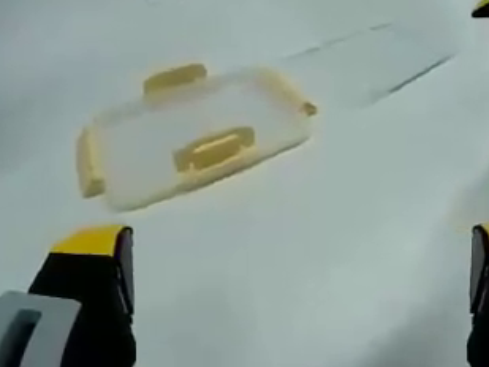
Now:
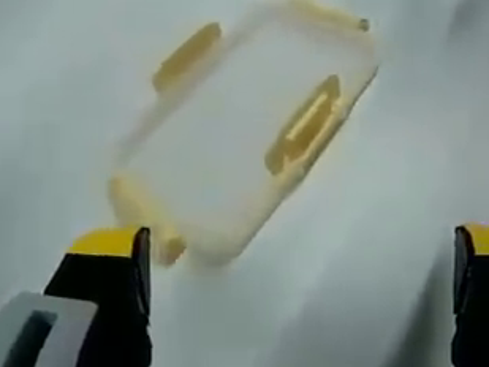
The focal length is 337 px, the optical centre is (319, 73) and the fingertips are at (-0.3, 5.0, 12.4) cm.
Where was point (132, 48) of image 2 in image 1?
[147, 58]
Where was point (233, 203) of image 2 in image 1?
[148, 180]
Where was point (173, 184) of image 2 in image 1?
[120, 152]
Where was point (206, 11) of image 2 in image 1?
[210, 54]
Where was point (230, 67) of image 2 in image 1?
[201, 99]
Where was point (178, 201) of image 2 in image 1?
[115, 164]
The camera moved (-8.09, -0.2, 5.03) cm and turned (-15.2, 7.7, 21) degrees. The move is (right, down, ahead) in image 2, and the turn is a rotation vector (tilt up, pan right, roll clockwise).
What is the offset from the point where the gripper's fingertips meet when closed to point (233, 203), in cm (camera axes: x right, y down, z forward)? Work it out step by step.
In image 1: (148, 180)
Lens distortion: too large to triangulate
Estimated depth: about 16.5 cm
Right of the camera: about -4.5 cm
Down from the camera: about 6.9 cm
From the fingertips = (right, down, depth) - fingertips = (-4.5, 6.9, 16.5) - (-0.3, 5.0, 12.4) = (-4.2, 1.9, 4.1) cm
Would the fingertips close on that exact spot? no
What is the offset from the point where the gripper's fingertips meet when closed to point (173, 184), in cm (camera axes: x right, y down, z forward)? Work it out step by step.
In image 1: (120, 152)
Lens distortion: too large to triangulate
Estimated depth: about 17.5 cm
Right of the camera: about -8.4 cm
Down from the camera: about 6.4 cm
From the fingertips = (right, down, depth) - fingertips = (-8.4, 6.4, 17.5) - (-0.3, 5.0, 12.4) = (-8.1, 1.4, 5.1) cm
Would the fingertips close on that exact spot? no
